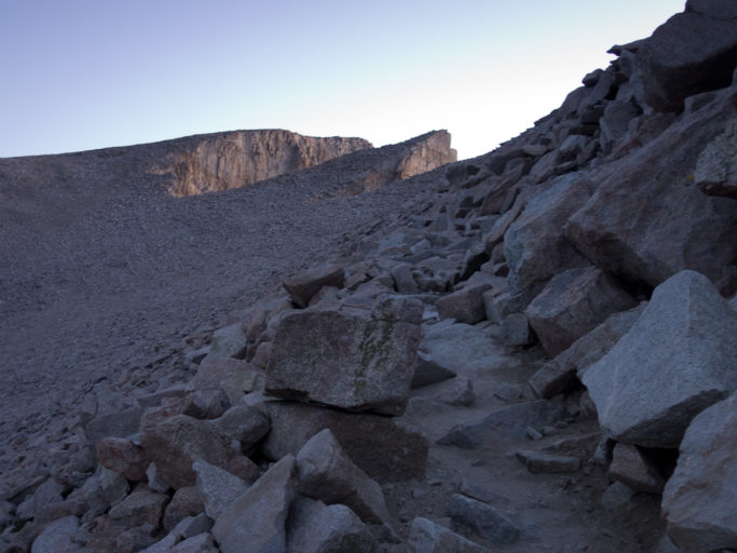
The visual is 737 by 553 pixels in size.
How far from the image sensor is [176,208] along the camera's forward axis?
2178cm

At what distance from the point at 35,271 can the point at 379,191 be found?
950 centimetres

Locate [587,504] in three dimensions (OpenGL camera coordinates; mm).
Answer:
(958, -1003, -3088)

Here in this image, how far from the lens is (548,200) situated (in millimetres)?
6028

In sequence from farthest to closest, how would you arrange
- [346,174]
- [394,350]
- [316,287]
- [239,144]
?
[239,144] → [346,174] → [316,287] → [394,350]

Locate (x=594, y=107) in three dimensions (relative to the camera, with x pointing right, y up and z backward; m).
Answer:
(2.82, 2.12, -8.83)

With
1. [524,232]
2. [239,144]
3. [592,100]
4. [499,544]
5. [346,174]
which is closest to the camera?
[499,544]

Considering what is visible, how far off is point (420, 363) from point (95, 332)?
910 centimetres

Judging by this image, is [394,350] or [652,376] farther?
[394,350]

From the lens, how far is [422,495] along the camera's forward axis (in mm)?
3320

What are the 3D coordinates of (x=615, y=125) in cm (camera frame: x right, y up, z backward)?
(279, 170, -798)

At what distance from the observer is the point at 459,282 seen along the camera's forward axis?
7130mm

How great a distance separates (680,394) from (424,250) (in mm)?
6034

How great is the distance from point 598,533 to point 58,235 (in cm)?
1981

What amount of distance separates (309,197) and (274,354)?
18.7m

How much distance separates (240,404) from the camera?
12.9 ft

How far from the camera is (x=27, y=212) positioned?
21.6 metres

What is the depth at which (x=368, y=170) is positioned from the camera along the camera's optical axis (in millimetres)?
24245

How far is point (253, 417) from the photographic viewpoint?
3.57 meters

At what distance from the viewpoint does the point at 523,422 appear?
4.06 metres

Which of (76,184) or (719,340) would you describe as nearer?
(719,340)

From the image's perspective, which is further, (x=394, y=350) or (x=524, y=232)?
(x=524, y=232)

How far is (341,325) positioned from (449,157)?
27.0 meters
